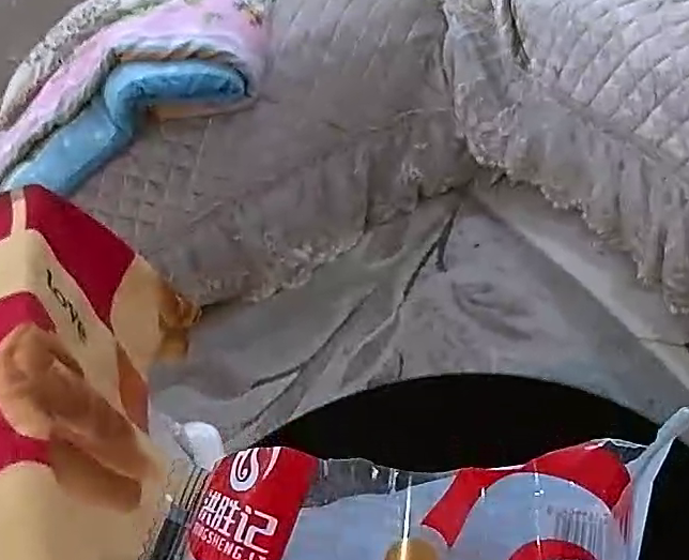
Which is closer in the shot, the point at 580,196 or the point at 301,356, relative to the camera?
the point at 580,196

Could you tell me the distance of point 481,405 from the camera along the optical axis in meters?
0.20

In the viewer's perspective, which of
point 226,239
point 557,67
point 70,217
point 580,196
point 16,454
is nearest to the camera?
point 16,454

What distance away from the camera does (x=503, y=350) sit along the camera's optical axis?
2.788 ft

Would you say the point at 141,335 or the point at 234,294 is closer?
the point at 141,335

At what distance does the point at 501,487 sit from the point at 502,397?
10.6cm

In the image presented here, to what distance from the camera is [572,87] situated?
0.77 meters

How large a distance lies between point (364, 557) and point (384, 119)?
100.2cm

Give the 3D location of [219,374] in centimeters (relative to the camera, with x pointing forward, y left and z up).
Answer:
(100.5, 19.3, -14.2)

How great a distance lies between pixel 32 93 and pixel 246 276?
1.624ft

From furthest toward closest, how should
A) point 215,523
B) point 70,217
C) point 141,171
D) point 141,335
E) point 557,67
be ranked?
point 141,171, point 557,67, point 141,335, point 70,217, point 215,523

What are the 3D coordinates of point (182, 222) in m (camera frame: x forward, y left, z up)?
(1.023, 0.252, 0.099)

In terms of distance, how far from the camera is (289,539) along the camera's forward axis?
0.327 feet

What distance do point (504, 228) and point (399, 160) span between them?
8.05 inches

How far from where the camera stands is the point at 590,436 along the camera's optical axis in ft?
0.60

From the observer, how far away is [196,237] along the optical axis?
3.416 ft

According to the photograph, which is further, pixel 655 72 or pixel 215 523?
pixel 655 72

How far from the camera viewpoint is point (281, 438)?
213 millimetres

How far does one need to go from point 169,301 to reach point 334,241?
0.54m

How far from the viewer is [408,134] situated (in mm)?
1070

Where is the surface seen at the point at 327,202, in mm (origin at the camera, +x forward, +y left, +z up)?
(1096, 27, 129)

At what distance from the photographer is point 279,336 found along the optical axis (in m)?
1.03

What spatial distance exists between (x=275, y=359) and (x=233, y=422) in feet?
0.40
